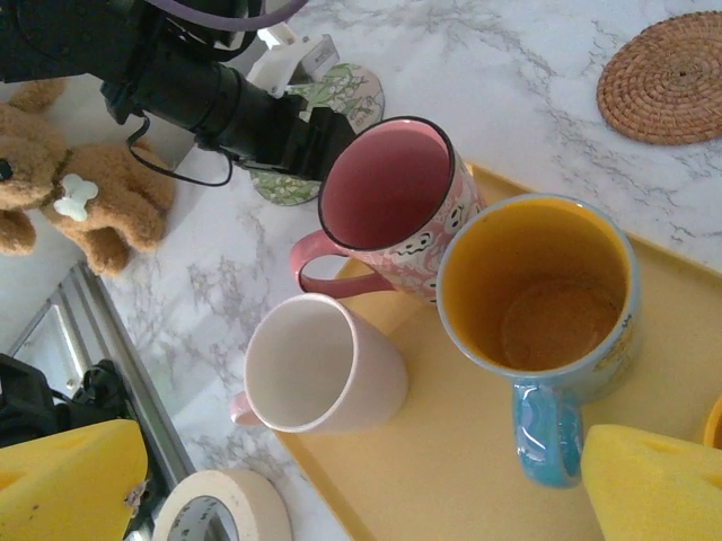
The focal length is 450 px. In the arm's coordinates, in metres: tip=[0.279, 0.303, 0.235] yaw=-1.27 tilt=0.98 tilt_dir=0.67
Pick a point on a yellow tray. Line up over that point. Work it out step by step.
Yellow tray: at (437, 476)
Going straight down, the gripper lands at: (539, 475)
Offset right in the picture: about -0.065 m
Offset up in the picture: about 0.000 m
Picture right, in the arm's axes = (cos(yaw), sin(yaw)) = (cos(-1.27), sin(-1.27)) = (0.296, -0.955)
Picture up, in the arm's axes = (-sin(yaw), cos(yaw)) = (0.955, 0.296)
Move = offset right * picture right + offset up * picture up = -0.065 * (0.296, -0.955) + 0.000 * (0.955, 0.296) = (-0.019, 0.062) m
Target = tip + move = (0.279, 0.303) + (-0.019, 0.062) = (0.260, 0.365) m
Distance to move = sqrt((-0.019)^2 + 0.062^2) = 0.065 m
Lined up before the move (within 0.02 m)? 0.065 >= 0.02, so no
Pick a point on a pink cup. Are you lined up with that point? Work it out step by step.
Pink cup: at (399, 192)
Going straight down, the gripper lands at: (539, 475)
Offset right in the picture: about -0.047 m
Offset up in the picture: about 0.170 m
Picture right, in the arm's axes = (cos(yaw), sin(yaw)) = (cos(-1.27), sin(-1.27)) = (0.296, -0.955)
Picture up, in the arm's axes = (-sin(yaw), cos(yaw)) = (0.955, 0.296)
Move = offset right * picture right + offset up * picture up = -0.047 * (0.296, -0.955) + 0.170 * (0.955, 0.296) = (0.148, 0.095) m
Target = tip + move = (0.279, 0.303) + (0.148, 0.095) = (0.427, 0.398) m
Distance to move = sqrt(0.148^2 + 0.095^2) = 0.176 m
Lined up (within 0.02 m)? 0.176 >= 0.02, so no
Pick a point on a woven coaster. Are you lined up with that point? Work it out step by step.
Woven coaster: at (660, 85)
Going straight down, the gripper lands at: (539, 475)
Offset right in the picture: about 0.125 m
Offset up in the picture: about 0.247 m
Picture right, in the arm's axes = (cos(yaw), sin(yaw)) = (cos(-1.27), sin(-1.27)) = (0.296, -0.955)
Picture up, in the arm's axes = (-sin(yaw), cos(yaw)) = (0.955, 0.296)
Move = offset right * picture right + offset up * picture up = 0.125 * (0.296, -0.955) + 0.247 * (0.955, 0.296) = (0.273, -0.046) m
Target = tip + move = (0.279, 0.303) + (0.273, -0.046) = (0.552, 0.257) m
Distance to move = sqrt(0.273^2 + (-0.046)^2) = 0.277 m
Lined up (within 0.02 m)? 0.277 >= 0.02, so no
